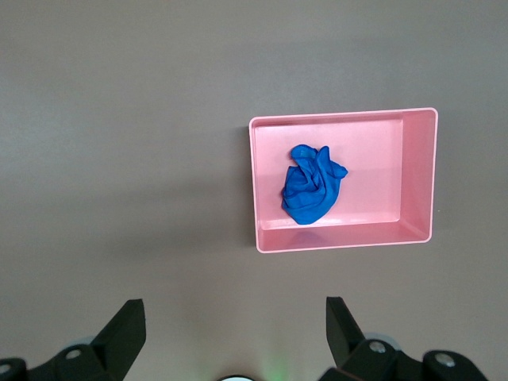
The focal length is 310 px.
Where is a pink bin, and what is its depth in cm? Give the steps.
Location: (385, 148)
Edge pixels: (253, 185), (433, 175)
Size in the image = √((433 - 253)² + (185 - 175)²) = 180 px
True size ≈ 33.7 cm
Depth = focal length × true size / size in the image = 310 × 33.7 / 180 = 58.0 cm
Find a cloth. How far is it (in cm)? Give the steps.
Location: (313, 182)
Edge pixels: (306, 224), (322, 148)
Size in the image = √((322 - 306)² + (224 - 148)²) = 78 px
True size ≈ 15.7 cm
Depth = focal length × true size / size in the image = 310 × 15.7 / 78 = 62.4 cm
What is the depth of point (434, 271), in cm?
66.9
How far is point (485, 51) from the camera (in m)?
0.579
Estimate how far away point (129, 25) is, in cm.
56.2
